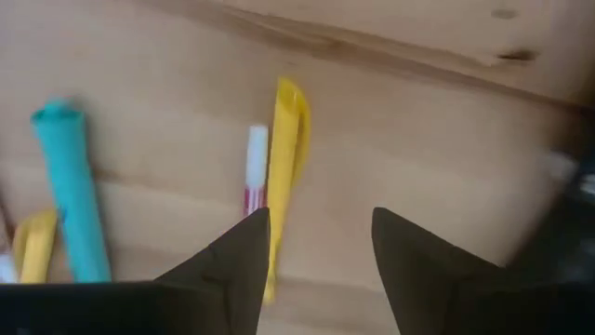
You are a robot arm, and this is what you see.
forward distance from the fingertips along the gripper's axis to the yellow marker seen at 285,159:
1.4 inches
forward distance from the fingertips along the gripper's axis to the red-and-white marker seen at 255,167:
1.7 inches
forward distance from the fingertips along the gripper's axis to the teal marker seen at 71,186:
1.2 inches
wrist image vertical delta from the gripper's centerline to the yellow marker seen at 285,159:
Up 0.4 inches
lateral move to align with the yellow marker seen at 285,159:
Left 0.6 inches
